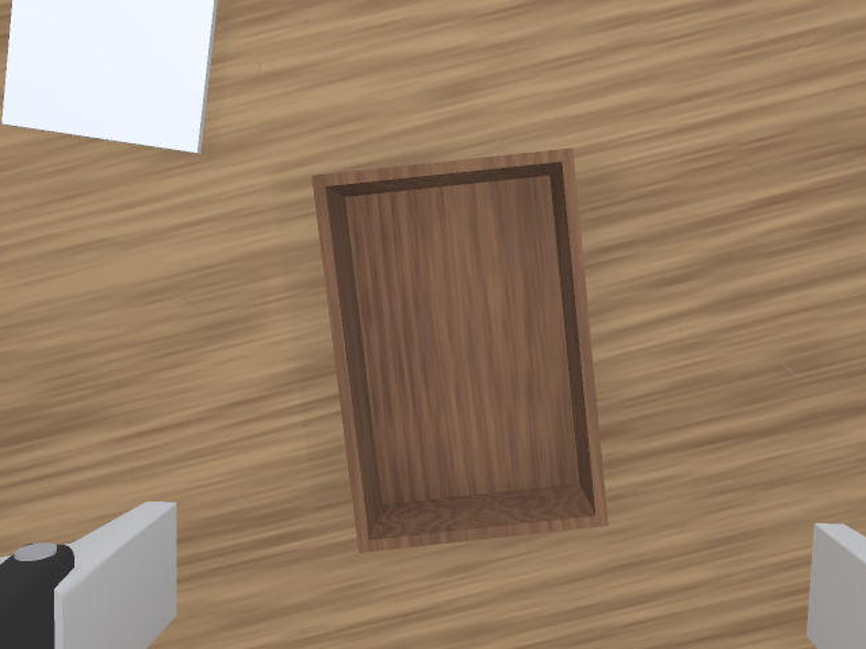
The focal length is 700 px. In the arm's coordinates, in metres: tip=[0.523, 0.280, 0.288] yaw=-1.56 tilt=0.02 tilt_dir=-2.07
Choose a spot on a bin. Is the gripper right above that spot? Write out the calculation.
Bin: pixel (463, 349)
Going straight down, the gripper lands at: (477, 355)
Offset right in the image: about -0.009 m
Offset up in the image: about 0.003 m
Image right, in the arm's axes = (cos(yaw), sin(yaw)) = (cos(-1.56), sin(-1.56)) = (0.011, -1.000)
Image up, in the arm's axes = (-sin(yaw), cos(yaw)) = (1.000, 0.011)
Move = offset right * image right + offset up * image up = -0.009 * (0.011, -1.000) + 0.003 * (1.000, 0.011) = (0.003, 0.009) m
Goal = tip + move = (0.523, 0.280) + (0.003, 0.009) = (0.526, 0.289) m
Distance to move = sqrt(0.003^2 + 0.009^2) = 0.009 m
Lined up (within 0.02 m)? 0.009 < 0.02, so yes
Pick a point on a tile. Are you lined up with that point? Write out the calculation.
Tile: pixel (111, 69)
Going straight down, the gripper lands at: (477, 355)
Offset right in the image: about -0.200 m
Offset up in the image: about 0.148 m
Image right, in the arm's axes = (cos(yaw), sin(yaw)) = (cos(-1.56), sin(-1.56)) = (0.011, -1.000)
Image up, in the arm's axes = (-sin(yaw), cos(yaw)) = (1.000, 0.011)
Move = offset right * image right + offset up * image up = -0.200 * (0.011, -1.000) + 0.148 * (1.000, 0.011) = (0.146, 0.202) m
Goal = tip + move = (0.523, 0.280) + (0.146, 0.202) = (0.669, 0.482) m
Distance to move = sqrt(0.146^2 + 0.202^2) = 0.249 m
Lined up (within 0.02 m)? 0.249 >= 0.02, so no
